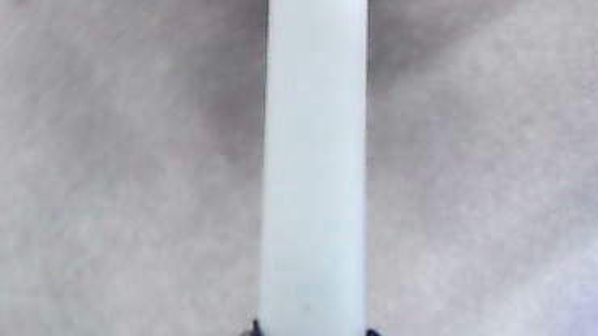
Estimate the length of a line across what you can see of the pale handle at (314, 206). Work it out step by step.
Actual size ≈ 1.6 cm
Opposite edges: (262, 205), (364, 207)
Size in pixels = √((364 - 262)² + (207 - 205)²) = 102 px
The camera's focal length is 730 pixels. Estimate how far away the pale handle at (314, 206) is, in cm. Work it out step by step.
Depth = focal length × actual size / size in pixels = 730 × 1.6 / 102 = 11.5 cm
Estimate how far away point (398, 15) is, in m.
0.252
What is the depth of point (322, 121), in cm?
11.7
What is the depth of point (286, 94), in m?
0.118
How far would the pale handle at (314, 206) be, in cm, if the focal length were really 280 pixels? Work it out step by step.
Depth = focal length × actual size / size in pixels = 280 × 1.6 / 102 = 4.4 cm
